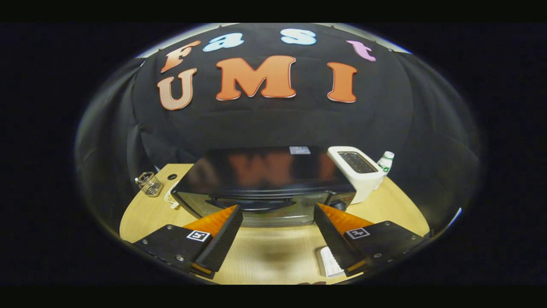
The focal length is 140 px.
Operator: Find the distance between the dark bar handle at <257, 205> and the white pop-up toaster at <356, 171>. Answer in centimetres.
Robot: 28.9 cm.
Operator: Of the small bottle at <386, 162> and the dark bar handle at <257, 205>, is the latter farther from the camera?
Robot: Nope.
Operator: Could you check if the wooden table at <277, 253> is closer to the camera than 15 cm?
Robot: Nope.
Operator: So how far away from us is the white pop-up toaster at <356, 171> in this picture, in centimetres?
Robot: 34.6 cm.
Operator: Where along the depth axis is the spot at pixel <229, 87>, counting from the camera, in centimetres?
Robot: 56.7 cm.
